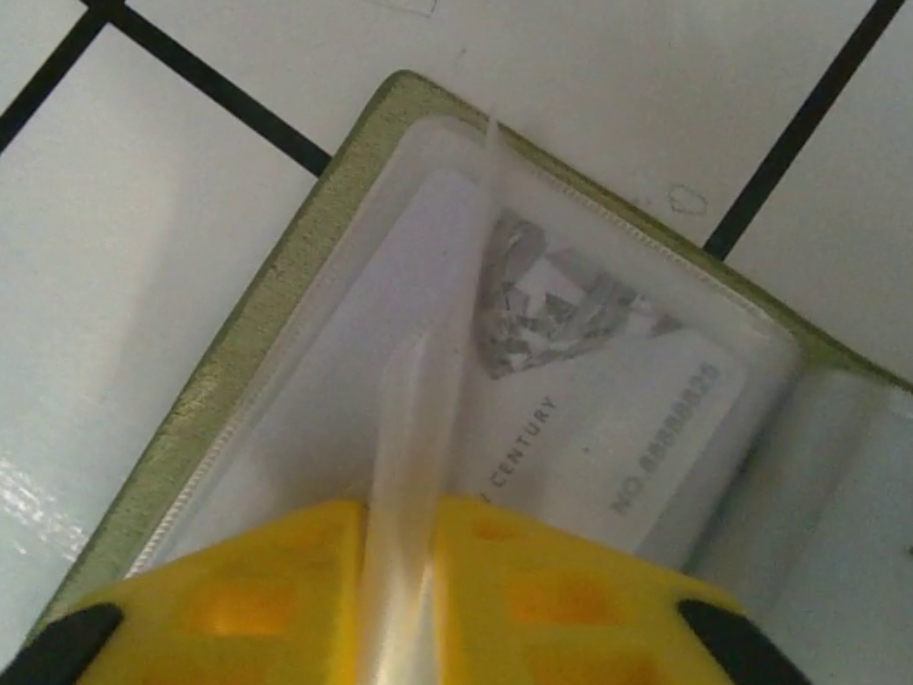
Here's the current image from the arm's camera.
The arm brings its fingertips to the card holder at <227, 382> by translating the gripper 2.5 centimeters to the left, 1.3 centimeters up and 1.7 centimeters forward.
